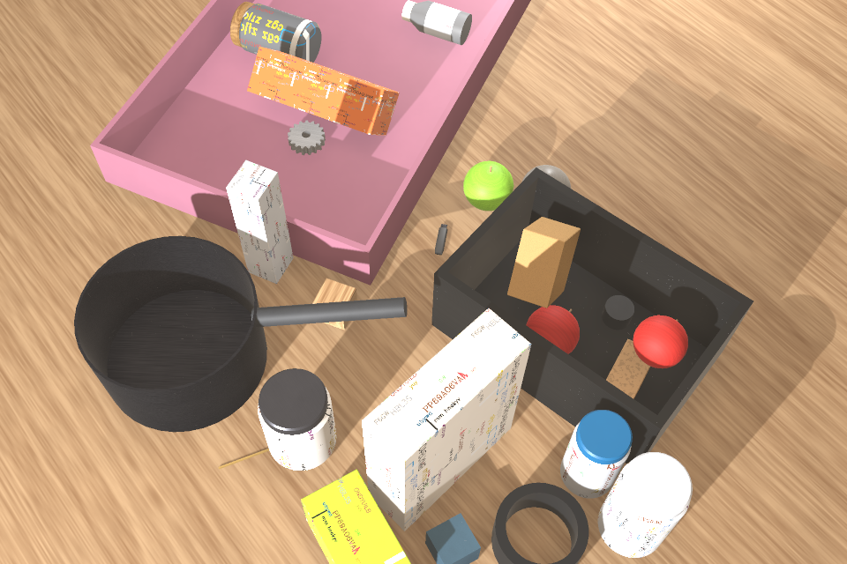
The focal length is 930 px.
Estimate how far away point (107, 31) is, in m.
1.425
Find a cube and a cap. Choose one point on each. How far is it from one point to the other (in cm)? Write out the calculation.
Cube: at (453, 542), depth ≈ 97.8 cm
Cap: at (618, 312), depth ≈ 114.6 cm
Difference across the image ≈ 31.4 cm
Depth difference = 114.6 - 97.8 = 16.8 cm
Distance = sqrt(difference across the image^2 + depth difference^2) = sqrt(31.4^2 + 16.8^2) = 35.6 cm
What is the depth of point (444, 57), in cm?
140.4
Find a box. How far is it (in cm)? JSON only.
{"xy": [444, 418], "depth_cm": 87.0}
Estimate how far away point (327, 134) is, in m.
1.320
